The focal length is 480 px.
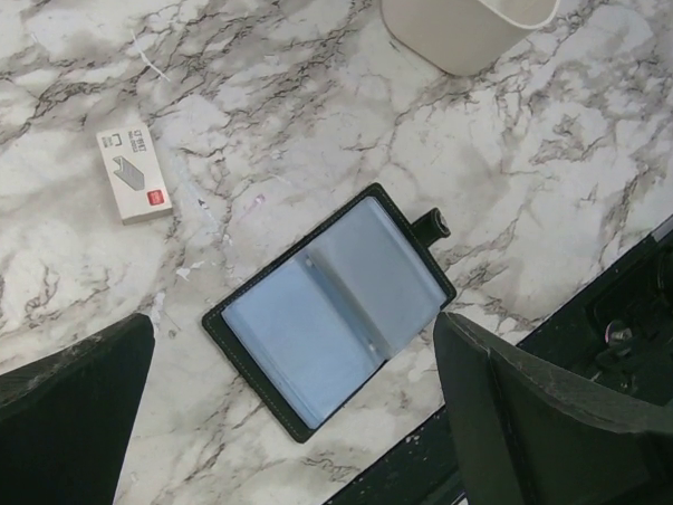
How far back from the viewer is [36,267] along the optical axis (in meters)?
0.27

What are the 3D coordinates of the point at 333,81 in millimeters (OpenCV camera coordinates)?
(-3, -124, 352)

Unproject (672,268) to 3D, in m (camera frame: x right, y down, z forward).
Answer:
(0.283, 0.014, 0.414)

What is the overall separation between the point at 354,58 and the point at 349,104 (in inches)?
1.44

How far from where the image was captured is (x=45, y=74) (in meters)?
0.28

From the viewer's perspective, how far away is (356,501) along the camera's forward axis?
1.046 ft

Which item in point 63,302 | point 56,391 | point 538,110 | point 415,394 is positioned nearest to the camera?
point 56,391

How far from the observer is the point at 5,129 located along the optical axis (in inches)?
10.75

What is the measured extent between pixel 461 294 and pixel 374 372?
9.4cm

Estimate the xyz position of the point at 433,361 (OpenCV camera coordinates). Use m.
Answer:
(0.070, 0.079, 0.352)

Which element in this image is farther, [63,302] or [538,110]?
[538,110]

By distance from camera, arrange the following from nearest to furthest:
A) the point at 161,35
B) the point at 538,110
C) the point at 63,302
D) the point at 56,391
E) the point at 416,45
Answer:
the point at 56,391
the point at 63,302
the point at 161,35
the point at 416,45
the point at 538,110

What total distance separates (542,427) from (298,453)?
255 mm

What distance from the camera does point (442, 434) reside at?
1.142 ft

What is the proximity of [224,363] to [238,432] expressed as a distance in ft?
0.14

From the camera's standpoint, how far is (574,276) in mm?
409

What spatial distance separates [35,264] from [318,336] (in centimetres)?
17.4

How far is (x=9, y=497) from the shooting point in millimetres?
75

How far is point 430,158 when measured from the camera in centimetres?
37.3

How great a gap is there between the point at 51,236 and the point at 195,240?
8.2cm

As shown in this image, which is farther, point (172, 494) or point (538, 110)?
point (538, 110)

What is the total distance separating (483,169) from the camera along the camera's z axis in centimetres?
39.0
